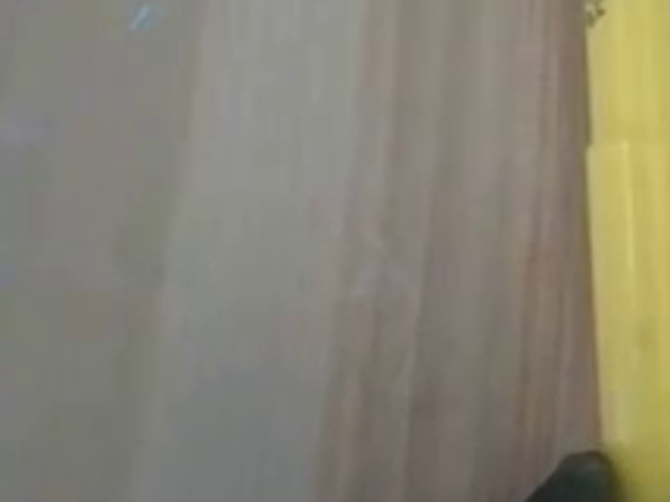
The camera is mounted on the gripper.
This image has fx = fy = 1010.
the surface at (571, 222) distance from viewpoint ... 4.3 inches
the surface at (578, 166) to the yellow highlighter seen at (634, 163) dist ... 0.4 inches
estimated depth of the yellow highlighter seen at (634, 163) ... 3.9 inches
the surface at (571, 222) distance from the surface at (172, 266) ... 1.7 inches
